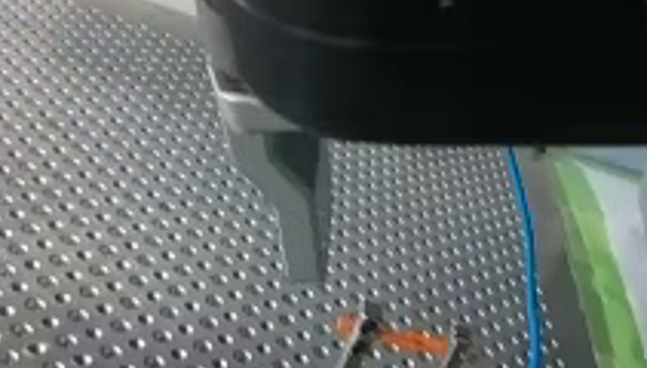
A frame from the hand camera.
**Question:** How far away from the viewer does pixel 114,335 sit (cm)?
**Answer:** 45.5

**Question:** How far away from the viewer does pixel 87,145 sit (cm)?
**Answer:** 60.3

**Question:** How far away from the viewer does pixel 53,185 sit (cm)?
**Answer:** 55.2

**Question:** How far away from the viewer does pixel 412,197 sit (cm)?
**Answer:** 68.3

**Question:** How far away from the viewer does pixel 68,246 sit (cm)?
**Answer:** 50.5

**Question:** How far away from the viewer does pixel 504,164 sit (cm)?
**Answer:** 80.0

